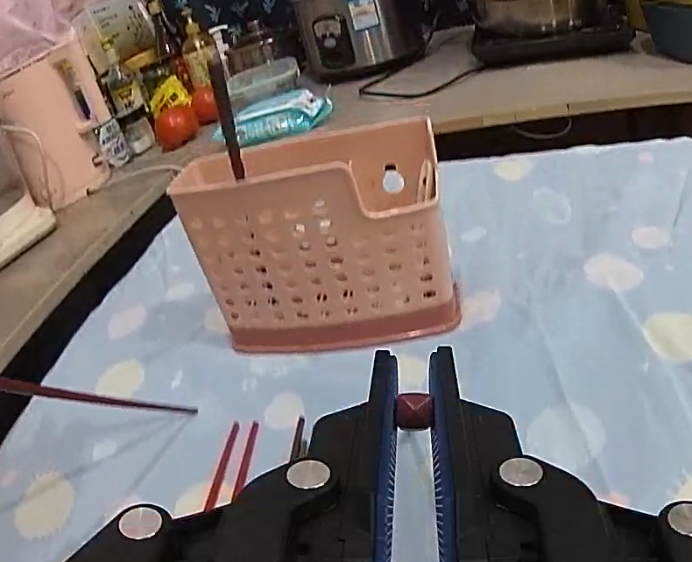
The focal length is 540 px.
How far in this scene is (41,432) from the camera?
418 mm

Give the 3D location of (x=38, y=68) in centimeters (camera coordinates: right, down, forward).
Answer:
(-49.3, -31.3, 70.4)

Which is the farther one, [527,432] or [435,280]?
[435,280]

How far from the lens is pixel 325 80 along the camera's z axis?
1.034 m

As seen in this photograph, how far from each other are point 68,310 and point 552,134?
665 millimetres

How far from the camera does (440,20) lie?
117.9 centimetres

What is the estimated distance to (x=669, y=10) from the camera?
616 mm

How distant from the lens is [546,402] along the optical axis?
309mm

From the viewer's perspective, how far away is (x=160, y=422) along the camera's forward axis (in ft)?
1.298

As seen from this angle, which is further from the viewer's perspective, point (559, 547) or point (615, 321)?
point (615, 321)

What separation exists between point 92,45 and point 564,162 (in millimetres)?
1117

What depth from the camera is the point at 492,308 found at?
15.61 inches

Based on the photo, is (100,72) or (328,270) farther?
(100,72)

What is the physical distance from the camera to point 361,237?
0.360 meters

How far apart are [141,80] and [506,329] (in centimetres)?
104.3

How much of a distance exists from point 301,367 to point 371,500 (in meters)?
0.333

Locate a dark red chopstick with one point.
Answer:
[70,395]

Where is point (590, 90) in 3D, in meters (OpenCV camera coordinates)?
(0.330, -0.258, 0.653)
